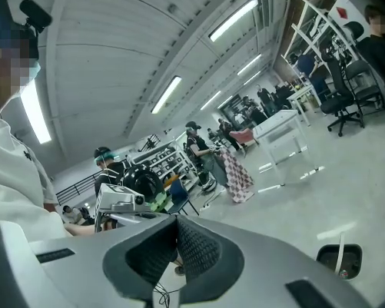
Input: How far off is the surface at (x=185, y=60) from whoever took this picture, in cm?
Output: 219.1 cm.
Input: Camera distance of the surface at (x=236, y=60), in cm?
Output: 331.7 cm.
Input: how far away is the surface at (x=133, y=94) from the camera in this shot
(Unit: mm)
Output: 2086 mm.
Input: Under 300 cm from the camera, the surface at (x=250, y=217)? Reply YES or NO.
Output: YES.
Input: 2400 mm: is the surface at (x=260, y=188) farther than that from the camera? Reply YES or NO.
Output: NO.
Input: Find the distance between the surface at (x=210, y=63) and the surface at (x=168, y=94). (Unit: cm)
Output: 161.9 cm.
